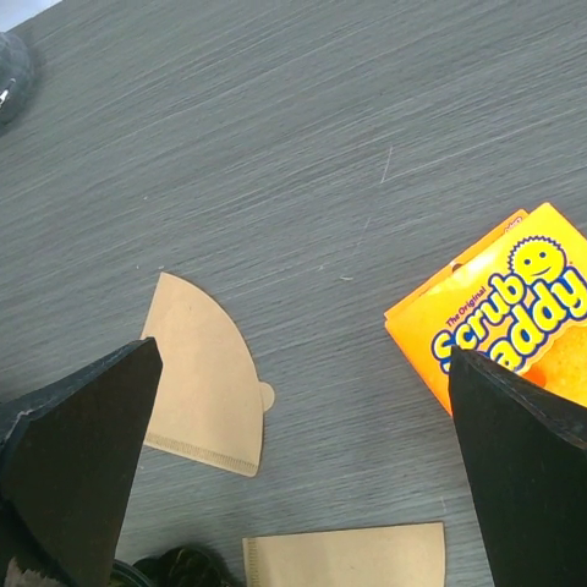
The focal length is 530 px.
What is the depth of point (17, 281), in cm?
44.1
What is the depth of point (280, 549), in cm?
30.5
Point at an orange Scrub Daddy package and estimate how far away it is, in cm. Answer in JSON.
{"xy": [532, 302], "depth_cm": 25.5}
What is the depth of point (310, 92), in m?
0.390
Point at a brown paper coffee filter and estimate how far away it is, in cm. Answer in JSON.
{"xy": [210, 400], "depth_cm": 34.7}
